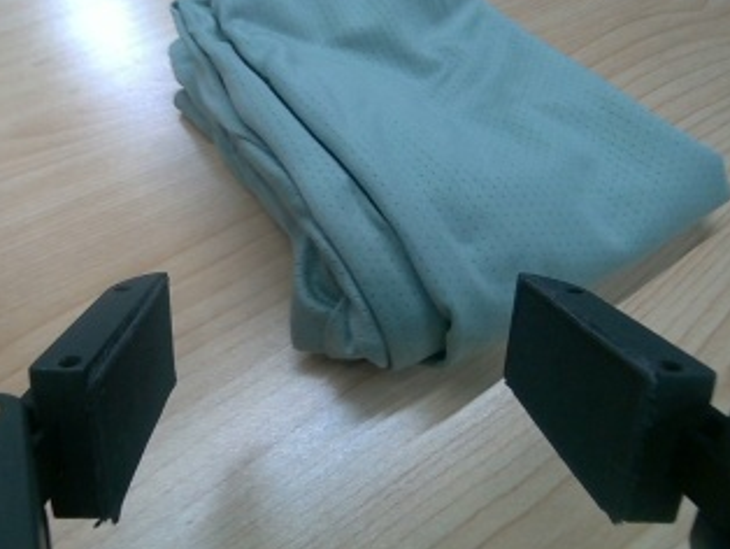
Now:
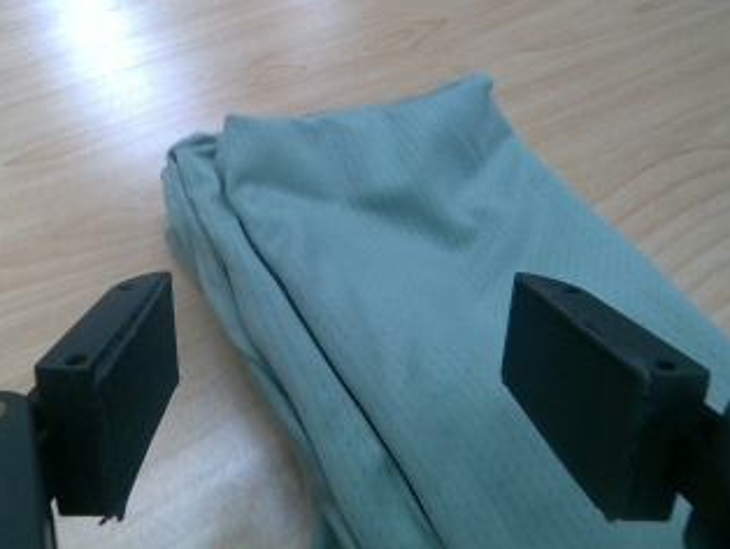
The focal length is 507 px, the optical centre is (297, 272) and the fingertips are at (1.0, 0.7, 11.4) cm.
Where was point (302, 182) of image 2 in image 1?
[286, 22]
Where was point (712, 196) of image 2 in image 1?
[669, 48]
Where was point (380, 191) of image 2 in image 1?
[353, 30]
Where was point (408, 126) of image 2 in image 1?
out of view
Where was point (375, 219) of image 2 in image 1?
[350, 54]
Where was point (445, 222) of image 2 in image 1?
[412, 55]
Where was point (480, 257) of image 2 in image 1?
[443, 81]
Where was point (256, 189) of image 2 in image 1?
[246, 23]
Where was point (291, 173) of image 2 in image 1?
[276, 14]
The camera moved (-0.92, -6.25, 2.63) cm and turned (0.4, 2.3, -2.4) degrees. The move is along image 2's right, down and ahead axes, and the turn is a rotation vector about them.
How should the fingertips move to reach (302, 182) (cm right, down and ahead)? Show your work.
In image 1: (286, 22)
Lens distortion: small
Without the rotation = (286, 22) rotated by (-0.4, -2.3, 2.4) degrees = (276, 25)
Parallax in y = 25 − 182 = -157 px
Pixels from centre = 25 − 272 = -247 px
Depth = (focal length × move down − pixels from centre × move ahead) / parallax = (507 × (-6.25) − (-247) × 2.63) / (-157) = (-3168.75 − (-649.61)) / (-157) = -2519.14 / (-157) = 16.0 cm
Right of the camera = (x − centre x) × depth / focal length = (302 − 297) × 16.0 / 507 = 0.2 cm
Down from the camera = (y − centre y) × depth / focal length = (182 − 272) × 16.0 / 507 = -2.8 cm
From the fingertips = (right, down, depth) − fingertips = (0.2, -2.8, 16.0) − (1.0, 0.7, 11.4) = (-0.8, -3.5, 4.6) cm
Between the fingers? no
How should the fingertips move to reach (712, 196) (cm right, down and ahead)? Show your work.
In image 1: (669, 48)
Lens distortion: small
Without the rotation = (669, 48) rotated by (-0.4, -2.3, 2.4) degrees = (646, 73)
Parallax in y = 73 − 196 = -123 px
Pixels from centre = 73 − 272 = -199 px
Depth = (focal length × move down − pixels from centre × move ahead) / parallax = (507 × (-6.25) − (-199) × 2.63) / (-123) = (-3168.75 − (-523.37)) / (-123) = -2645.38 / (-123) = 21.5 cm
Right of the camera ≈ 17.8 cm
Down from the camera ≈ -3.3 cm
From the fingertips = (right, down, depth) − fingertips = (17.8, -3.3, 21.5) − (1.0, 0.7, 11.4) = (16.8, -4.0, 10.1) cm
Between the fingers? no
